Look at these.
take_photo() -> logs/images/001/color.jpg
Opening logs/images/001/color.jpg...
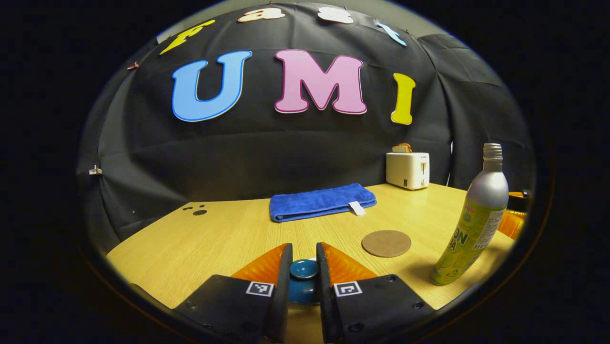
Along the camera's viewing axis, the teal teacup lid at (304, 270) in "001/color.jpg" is 3.8 in out.
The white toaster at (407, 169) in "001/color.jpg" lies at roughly 20.1 in from the camera.
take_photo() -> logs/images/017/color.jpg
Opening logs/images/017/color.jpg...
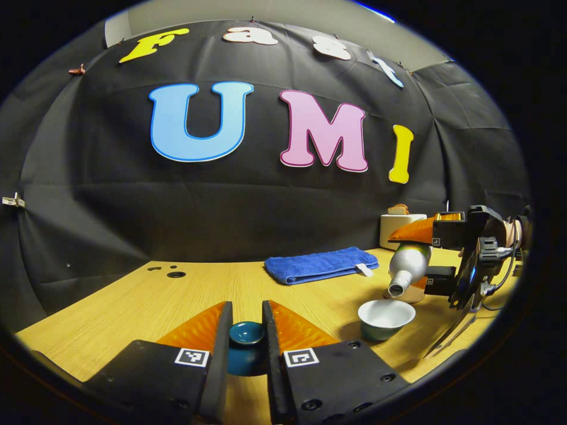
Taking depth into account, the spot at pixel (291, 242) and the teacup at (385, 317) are 18.4 in apart.
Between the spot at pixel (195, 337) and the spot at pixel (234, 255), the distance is 21.2 in.
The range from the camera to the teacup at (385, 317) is 7.7 in.
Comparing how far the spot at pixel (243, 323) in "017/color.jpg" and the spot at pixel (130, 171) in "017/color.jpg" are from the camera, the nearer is the spot at pixel (243, 323) in "017/color.jpg".
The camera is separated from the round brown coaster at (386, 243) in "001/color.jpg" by 8.5 in.
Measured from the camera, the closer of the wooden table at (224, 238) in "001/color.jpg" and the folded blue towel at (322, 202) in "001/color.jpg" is the wooden table.
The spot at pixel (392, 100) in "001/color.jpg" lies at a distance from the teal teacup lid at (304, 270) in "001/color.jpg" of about 29.5 in.
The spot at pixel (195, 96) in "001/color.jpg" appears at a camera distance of 14.3 in.
